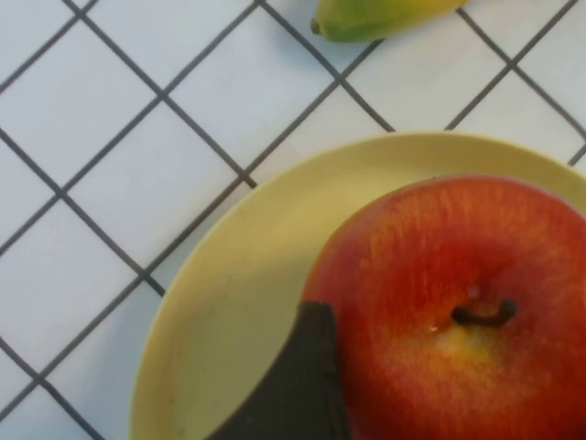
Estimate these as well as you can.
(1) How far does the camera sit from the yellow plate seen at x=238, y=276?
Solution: About 18.6 cm
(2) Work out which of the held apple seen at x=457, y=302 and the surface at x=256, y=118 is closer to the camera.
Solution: The held apple seen at x=457, y=302
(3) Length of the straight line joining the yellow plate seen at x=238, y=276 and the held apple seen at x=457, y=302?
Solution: About 9.6 cm
